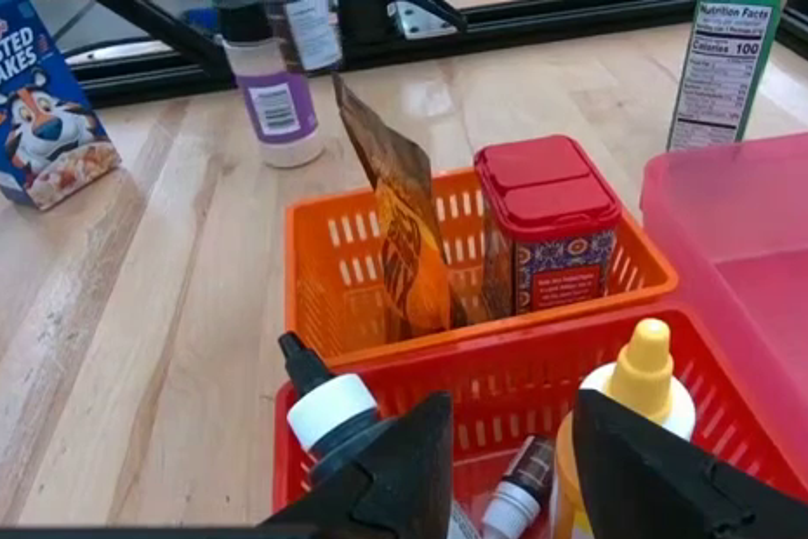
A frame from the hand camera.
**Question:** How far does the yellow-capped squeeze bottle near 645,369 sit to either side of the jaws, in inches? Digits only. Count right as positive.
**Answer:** +1

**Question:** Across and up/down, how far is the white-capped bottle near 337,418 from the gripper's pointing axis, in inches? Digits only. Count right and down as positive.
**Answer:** (-2, +1)

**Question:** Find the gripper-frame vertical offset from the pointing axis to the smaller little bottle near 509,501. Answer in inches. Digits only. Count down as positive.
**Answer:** +3

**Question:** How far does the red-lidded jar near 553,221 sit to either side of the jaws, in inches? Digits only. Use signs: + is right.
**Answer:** +1

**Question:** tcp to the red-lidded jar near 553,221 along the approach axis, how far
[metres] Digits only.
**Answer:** 0.11

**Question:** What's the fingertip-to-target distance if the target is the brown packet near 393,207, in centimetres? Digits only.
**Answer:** 11

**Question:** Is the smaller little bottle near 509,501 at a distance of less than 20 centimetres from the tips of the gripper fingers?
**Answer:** Yes.

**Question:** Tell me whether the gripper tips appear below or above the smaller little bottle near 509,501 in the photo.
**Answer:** Above.

